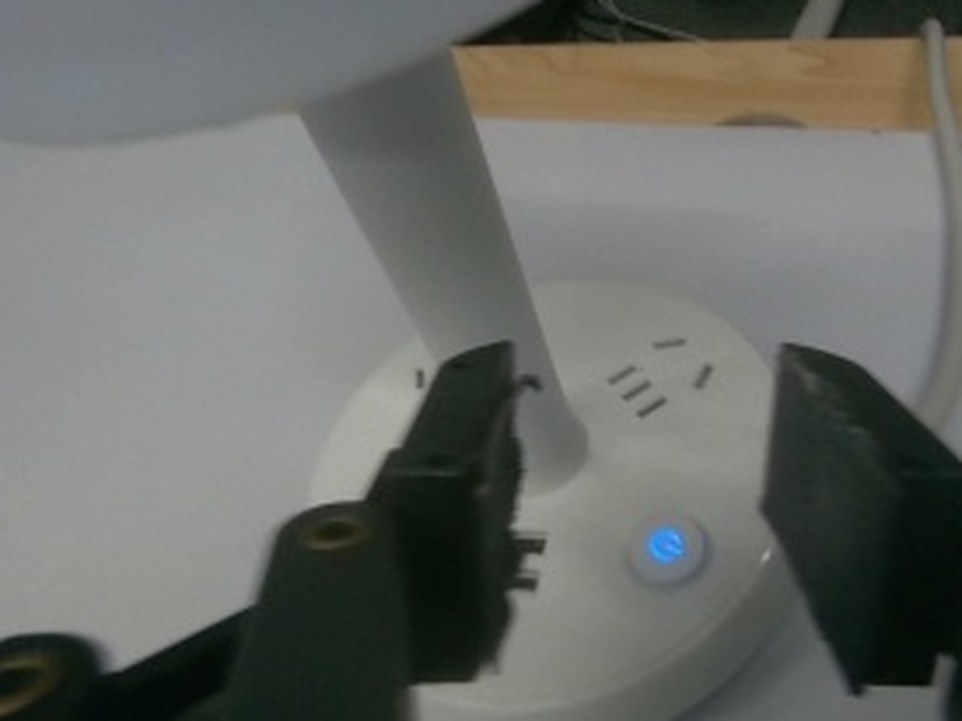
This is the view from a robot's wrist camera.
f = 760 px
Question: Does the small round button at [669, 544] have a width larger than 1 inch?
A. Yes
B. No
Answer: B

